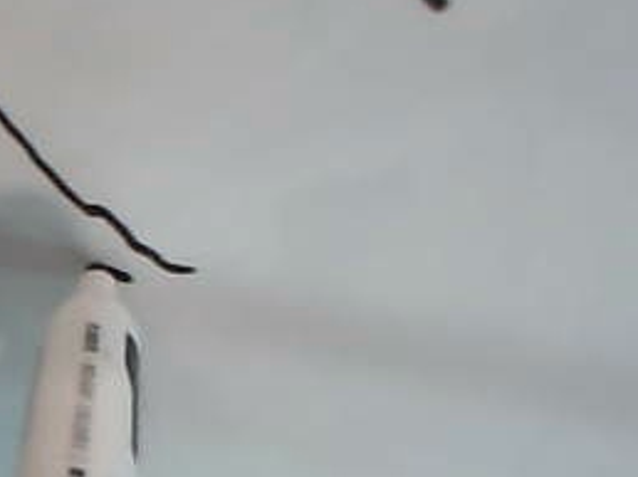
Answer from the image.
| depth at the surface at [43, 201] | 19 cm |
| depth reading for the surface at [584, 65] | 14 cm |
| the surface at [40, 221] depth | 19 cm |
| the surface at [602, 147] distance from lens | 14 cm |
